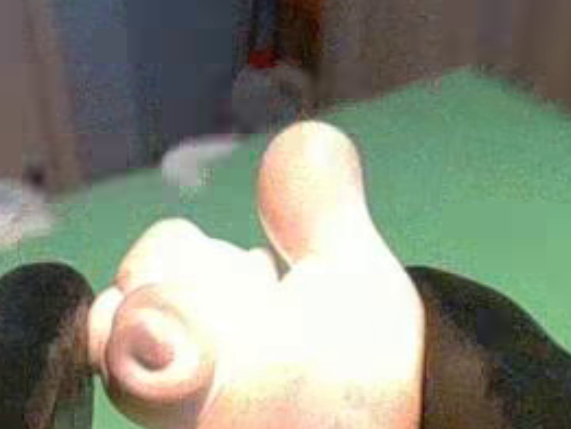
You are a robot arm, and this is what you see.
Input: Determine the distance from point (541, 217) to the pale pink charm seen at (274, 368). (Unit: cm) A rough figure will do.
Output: about 44 cm
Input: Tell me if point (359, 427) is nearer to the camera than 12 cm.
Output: yep
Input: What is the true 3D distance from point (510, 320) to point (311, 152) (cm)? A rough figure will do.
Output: about 2 cm
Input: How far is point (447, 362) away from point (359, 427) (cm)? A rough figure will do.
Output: about 1 cm
